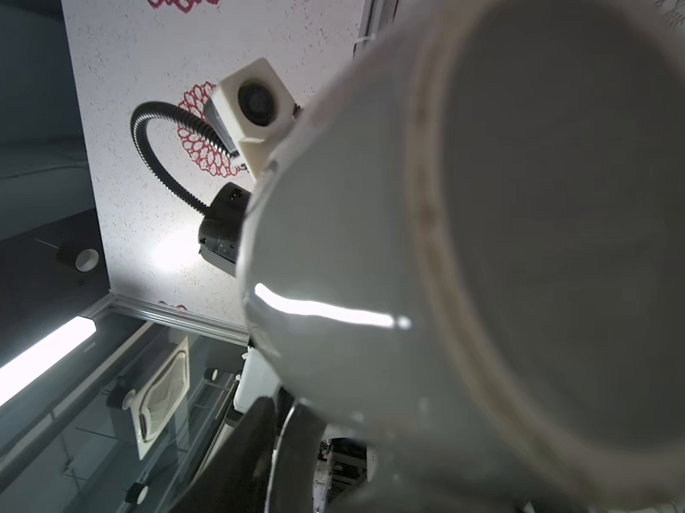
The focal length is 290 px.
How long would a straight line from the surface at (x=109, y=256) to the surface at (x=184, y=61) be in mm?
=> 525 millimetres
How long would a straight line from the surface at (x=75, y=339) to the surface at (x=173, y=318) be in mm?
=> 201 millimetres
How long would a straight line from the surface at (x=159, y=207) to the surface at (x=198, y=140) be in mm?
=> 196 millimetres
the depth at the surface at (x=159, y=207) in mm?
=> 691 millimetres
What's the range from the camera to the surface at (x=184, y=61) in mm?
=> 549 millimetres
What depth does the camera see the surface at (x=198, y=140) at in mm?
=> 611 millimetres
